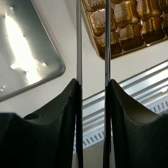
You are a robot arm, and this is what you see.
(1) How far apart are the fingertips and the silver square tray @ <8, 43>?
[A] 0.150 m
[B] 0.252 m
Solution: [B]
